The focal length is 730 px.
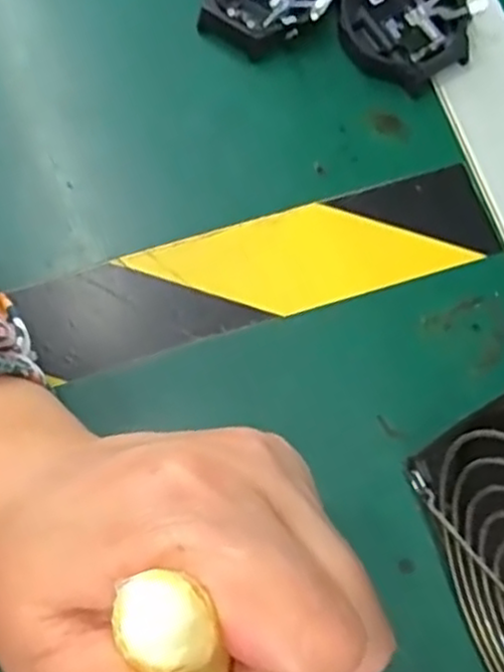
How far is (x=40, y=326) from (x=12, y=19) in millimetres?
142

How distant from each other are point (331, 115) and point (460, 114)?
0.050m

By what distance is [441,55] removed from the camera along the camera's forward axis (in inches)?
11.81

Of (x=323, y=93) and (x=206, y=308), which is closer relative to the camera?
(x=206, y=308)

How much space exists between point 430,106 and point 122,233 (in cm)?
13.1

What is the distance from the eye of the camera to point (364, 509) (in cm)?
24.3

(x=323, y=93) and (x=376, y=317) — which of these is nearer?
(x=376, y=317)

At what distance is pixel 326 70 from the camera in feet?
1.001

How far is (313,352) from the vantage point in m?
0.261

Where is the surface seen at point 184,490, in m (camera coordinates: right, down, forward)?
(-0.012, 0.027, 0.125)

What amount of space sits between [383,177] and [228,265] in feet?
0.231

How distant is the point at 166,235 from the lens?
27.3 centimetres

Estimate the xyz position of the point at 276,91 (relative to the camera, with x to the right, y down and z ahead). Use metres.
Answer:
(0.009, -0.095, 0.300)

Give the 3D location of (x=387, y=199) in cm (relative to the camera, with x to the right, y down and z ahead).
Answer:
(5.1, -5.0, 28.5)

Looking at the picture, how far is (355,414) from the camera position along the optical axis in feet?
0.838

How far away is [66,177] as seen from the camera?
0.924ft

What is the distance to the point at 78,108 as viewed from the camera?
0.968ft

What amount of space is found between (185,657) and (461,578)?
0.134 m

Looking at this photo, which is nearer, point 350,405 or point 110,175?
point 350,405

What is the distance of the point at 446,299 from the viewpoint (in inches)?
10.62

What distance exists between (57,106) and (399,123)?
135 mm
